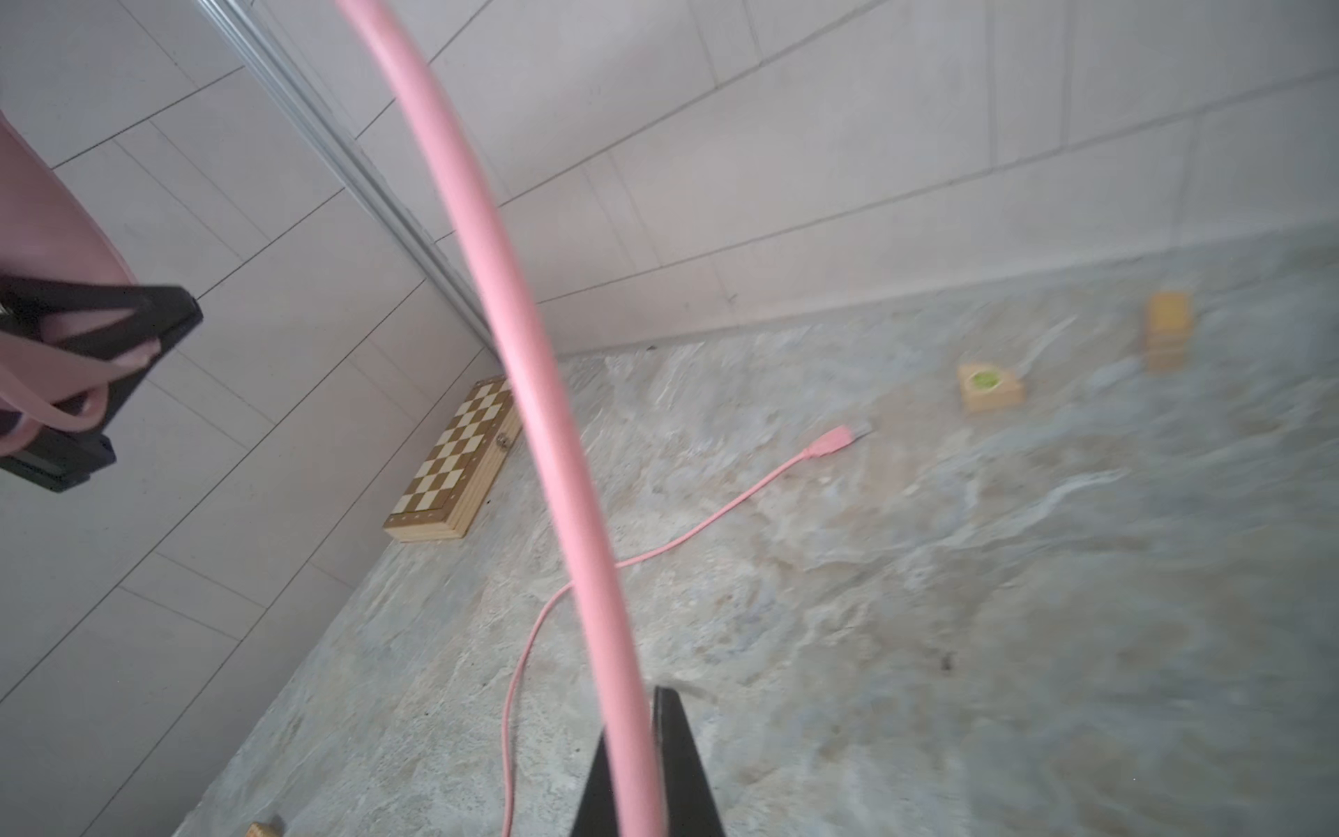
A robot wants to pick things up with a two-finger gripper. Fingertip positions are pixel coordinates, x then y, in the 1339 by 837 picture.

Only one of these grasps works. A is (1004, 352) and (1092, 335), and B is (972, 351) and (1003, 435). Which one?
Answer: B

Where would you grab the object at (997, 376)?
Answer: [[941, 394], [1044, 385]]

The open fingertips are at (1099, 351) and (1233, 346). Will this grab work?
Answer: Yes

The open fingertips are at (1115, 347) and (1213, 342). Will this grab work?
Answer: Yes

